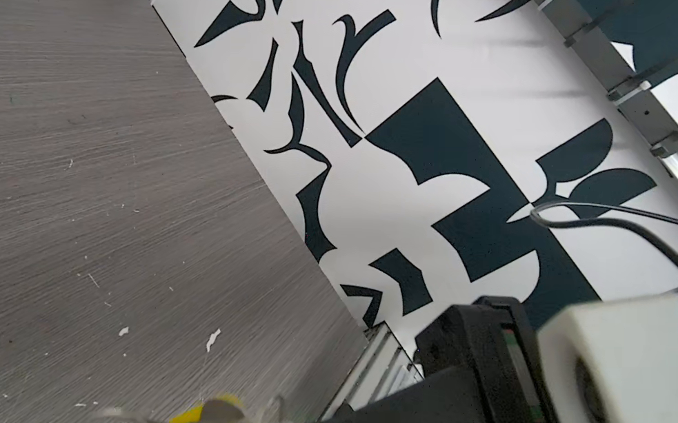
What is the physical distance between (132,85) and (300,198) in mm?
340

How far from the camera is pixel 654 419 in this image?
0.310ft

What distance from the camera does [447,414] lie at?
0.518 feet

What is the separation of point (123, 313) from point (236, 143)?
38.9 centimetres

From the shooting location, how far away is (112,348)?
0.406m

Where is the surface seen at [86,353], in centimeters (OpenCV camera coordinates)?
(-23.0, 12.2, 38.4)

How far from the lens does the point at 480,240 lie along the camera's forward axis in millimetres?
739

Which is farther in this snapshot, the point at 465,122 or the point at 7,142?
the point at 465,122

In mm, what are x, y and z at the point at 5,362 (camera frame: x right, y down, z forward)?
(-268, 115, 326)

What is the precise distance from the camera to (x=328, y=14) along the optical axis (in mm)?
742

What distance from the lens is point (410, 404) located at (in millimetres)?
159

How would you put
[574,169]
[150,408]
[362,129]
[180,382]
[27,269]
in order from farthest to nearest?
[362,129]
[574,169]
[180,382]
[150,408]
[27,269]

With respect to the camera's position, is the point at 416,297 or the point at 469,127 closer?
the point at 469,127

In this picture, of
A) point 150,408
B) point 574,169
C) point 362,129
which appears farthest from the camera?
point 362,129

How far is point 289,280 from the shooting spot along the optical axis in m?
0.682

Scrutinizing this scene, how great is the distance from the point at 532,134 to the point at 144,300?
538mm

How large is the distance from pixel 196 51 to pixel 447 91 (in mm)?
453

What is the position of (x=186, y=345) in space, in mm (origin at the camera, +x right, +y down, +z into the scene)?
(-165, 136, 478)

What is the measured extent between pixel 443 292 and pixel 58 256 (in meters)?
0.571

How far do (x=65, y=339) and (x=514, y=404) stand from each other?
14.51 inches

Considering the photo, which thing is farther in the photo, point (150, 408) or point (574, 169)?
point (574, 169)

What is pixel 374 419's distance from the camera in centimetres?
15.6

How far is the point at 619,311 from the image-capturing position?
0.104 metres
